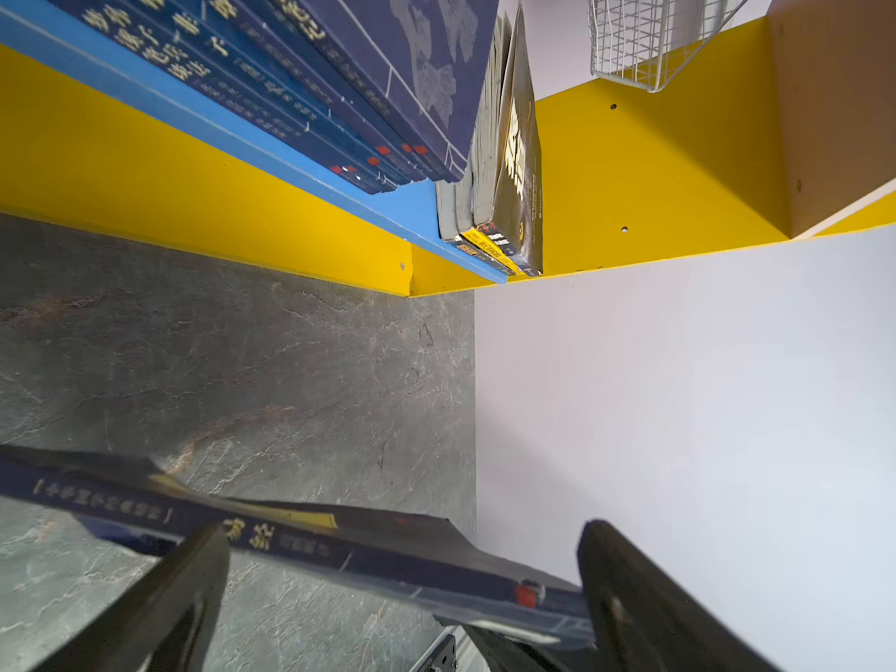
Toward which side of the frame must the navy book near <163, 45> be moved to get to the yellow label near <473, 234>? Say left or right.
right
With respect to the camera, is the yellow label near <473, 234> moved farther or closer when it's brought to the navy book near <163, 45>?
closer
